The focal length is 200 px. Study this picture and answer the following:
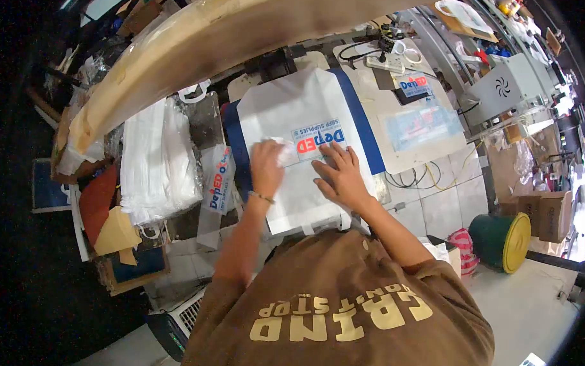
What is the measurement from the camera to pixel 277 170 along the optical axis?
18.08 inches

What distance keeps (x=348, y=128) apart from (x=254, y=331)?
0.48 metres

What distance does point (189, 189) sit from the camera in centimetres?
61.2

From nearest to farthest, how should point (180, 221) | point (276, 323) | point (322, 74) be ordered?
point (276, 323) < point (322, 74) < point (180, 221)

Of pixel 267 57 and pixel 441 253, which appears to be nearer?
pixel 267 57

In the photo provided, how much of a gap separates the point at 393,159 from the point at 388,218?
27.3 centimetres

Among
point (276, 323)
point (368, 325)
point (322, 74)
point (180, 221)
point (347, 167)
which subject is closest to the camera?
point (368, 325)

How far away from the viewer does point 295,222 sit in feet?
1.67

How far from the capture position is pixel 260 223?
455mm

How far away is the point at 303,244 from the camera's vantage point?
497mm

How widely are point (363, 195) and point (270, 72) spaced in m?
0.50

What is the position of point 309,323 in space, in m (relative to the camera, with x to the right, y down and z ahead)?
(0.018, 0.175, 0.200)

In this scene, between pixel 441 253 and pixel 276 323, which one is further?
pixel 441 253

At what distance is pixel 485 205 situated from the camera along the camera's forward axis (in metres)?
1.01

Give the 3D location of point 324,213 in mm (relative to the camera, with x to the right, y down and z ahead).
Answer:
(80, 79, 495)

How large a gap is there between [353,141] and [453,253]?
0.91 metres

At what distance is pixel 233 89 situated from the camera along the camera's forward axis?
2.228ft

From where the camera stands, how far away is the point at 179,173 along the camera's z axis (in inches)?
23.72

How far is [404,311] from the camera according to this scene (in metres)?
0.19

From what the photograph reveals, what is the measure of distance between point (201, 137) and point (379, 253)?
697 mm

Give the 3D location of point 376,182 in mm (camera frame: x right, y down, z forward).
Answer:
(215, -2, 477)

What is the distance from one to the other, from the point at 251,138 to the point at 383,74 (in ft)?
1.73

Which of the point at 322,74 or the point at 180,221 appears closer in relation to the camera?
the point at 322,74
